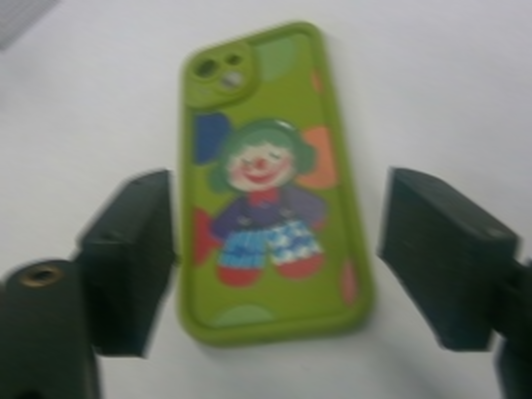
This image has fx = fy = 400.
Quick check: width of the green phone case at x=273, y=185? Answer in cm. 7.3 centimeters
